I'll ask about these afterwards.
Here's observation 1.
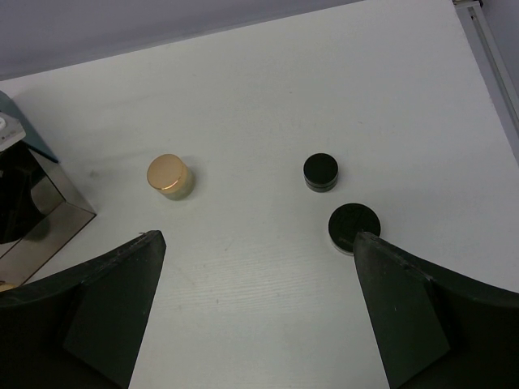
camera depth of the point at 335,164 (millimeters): 415
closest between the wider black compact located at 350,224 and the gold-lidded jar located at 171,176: wider black compact
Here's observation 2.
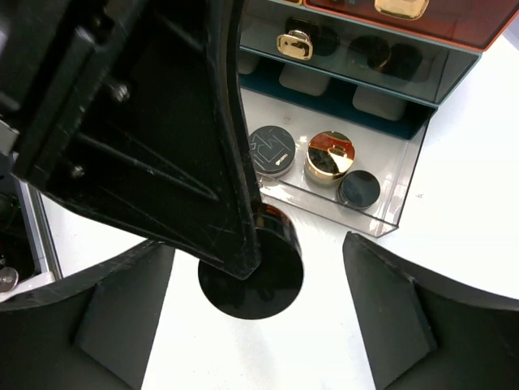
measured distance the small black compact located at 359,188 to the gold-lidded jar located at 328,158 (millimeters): 50
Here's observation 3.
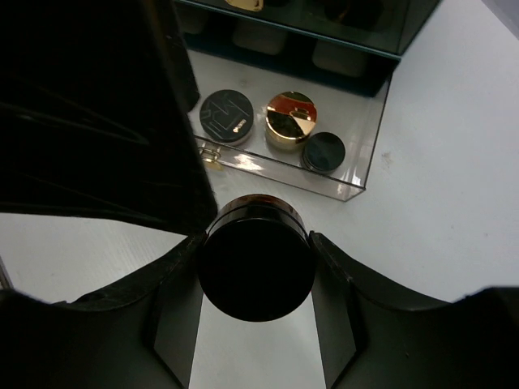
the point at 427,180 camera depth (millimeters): 377
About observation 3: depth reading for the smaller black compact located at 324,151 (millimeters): 347
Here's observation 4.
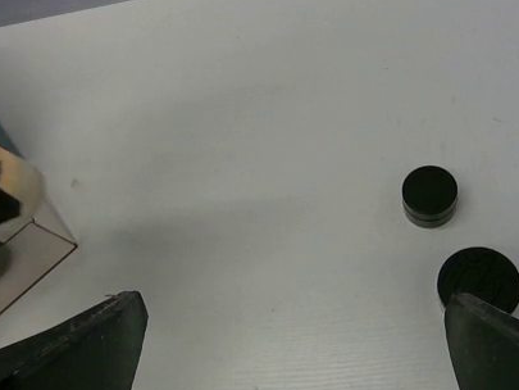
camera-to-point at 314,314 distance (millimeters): 424
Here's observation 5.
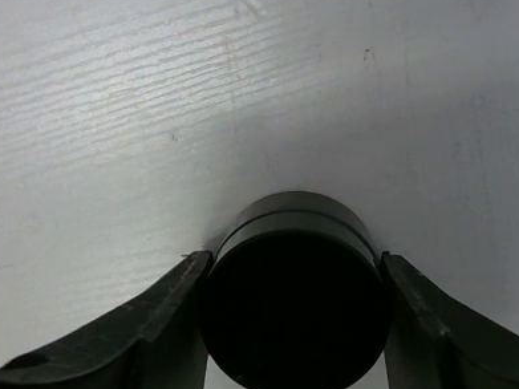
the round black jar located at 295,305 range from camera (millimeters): 119
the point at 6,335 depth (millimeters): 167
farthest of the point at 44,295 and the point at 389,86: point at 44,295
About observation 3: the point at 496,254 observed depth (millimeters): 357
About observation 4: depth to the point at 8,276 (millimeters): 499
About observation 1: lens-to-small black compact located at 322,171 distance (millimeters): 416
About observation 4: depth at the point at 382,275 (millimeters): 421
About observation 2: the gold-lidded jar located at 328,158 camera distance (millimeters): 366
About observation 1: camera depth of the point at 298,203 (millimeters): 439
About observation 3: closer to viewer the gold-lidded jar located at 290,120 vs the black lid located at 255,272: black lid
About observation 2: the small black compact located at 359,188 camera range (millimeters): 367
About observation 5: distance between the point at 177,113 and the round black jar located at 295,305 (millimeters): 61
